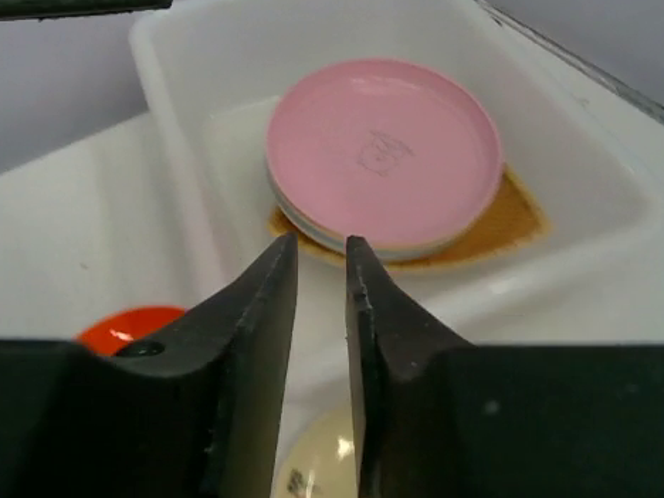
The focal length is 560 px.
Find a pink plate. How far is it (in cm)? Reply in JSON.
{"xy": [386, 152], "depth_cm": 47.9}
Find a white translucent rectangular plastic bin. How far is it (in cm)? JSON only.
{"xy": [219, 56], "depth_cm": 55.2}
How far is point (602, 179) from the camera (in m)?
0.396
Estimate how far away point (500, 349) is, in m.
0.034
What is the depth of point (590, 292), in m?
0.462
